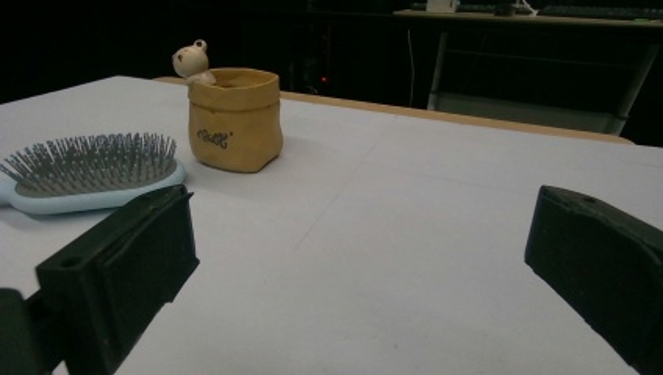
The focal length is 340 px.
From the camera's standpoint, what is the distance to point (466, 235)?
0.767 feet

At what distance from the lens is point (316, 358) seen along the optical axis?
0.155 metres

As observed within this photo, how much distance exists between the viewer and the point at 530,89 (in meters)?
1.547

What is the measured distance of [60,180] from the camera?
242 millimetres

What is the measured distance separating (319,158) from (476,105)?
1517 mm

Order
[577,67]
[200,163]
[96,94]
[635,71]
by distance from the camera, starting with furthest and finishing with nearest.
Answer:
[577,67], [635,71], [96,94], [200,163]

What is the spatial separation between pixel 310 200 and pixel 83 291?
215 millimetres

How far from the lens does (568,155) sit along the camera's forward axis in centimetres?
34.7

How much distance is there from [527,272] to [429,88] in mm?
1602

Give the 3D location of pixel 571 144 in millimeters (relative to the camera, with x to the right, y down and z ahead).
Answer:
(266, -47, 373)

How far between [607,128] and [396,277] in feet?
5.514

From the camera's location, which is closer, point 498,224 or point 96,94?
point 498,224

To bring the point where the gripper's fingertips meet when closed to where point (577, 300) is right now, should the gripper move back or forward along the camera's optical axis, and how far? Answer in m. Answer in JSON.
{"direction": "back", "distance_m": 0.036}

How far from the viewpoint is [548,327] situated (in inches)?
6.73

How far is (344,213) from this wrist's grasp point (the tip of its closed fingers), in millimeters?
143

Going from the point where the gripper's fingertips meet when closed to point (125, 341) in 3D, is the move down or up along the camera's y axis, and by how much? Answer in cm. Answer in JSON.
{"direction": "down", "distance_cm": 2.3}

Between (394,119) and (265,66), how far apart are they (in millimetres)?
1270

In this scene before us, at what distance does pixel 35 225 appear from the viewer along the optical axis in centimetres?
23.5

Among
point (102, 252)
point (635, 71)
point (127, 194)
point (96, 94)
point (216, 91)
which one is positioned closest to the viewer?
point (102, 252)

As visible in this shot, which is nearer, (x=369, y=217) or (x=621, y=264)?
(x=621, y=264)

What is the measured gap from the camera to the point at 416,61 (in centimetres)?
164.2

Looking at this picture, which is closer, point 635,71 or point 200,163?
point 200,163

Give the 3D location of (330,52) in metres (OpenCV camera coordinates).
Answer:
(-0.001, -0.820, 2.061)

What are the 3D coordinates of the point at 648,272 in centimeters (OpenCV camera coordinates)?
(5.7, 1.5, 6.1)

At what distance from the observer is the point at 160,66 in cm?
149.6

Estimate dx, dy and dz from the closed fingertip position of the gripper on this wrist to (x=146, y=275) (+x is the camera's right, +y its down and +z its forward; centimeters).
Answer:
(-4.7, 1.2, -4.2)

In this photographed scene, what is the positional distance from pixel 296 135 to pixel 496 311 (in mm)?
270
